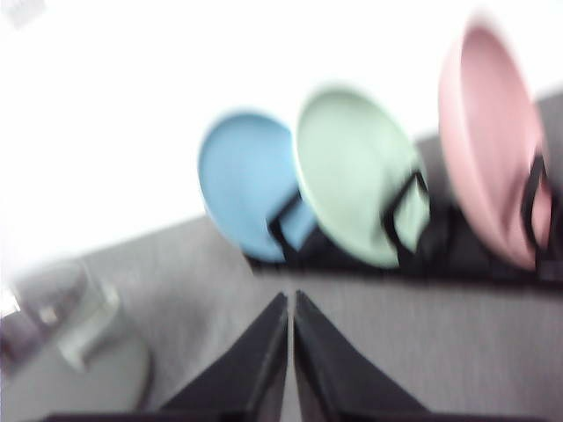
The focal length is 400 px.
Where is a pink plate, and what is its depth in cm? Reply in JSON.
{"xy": [491, 132], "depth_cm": 37.6}
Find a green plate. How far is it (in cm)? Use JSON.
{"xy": [356, 157], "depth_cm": 45.7}
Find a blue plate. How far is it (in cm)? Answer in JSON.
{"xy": [247, 170], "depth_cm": 53.8}
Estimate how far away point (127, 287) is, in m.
0.697
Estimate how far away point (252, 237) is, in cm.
50.4
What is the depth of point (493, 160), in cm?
37.4
